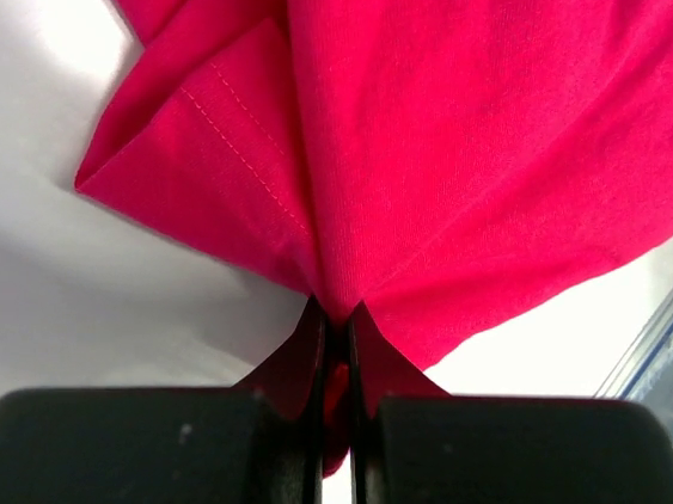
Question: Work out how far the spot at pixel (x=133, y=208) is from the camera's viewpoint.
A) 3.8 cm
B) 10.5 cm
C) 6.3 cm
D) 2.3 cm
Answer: B

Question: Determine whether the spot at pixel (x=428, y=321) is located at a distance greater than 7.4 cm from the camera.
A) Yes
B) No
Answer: A

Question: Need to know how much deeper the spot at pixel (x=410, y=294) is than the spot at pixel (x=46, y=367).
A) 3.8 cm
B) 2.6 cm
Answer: A

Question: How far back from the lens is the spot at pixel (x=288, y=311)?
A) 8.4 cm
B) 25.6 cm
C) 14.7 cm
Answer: C

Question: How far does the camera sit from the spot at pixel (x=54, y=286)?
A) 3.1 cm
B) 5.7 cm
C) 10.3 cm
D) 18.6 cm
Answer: C

